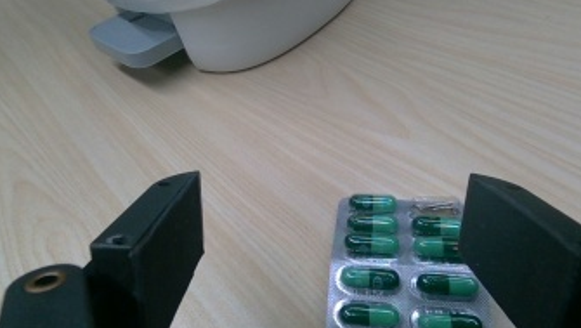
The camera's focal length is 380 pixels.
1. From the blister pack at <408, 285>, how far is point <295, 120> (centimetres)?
They're about 11.3 cm apart.
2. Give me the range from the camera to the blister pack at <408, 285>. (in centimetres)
Around 14.0 cm.
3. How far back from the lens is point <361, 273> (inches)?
Around 5.5 in.
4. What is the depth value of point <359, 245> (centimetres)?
Roughly 14.9 cm.
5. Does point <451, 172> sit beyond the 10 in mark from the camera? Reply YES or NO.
NO
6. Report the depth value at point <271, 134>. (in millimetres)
Point <271, 134> sits about 214 mm away.
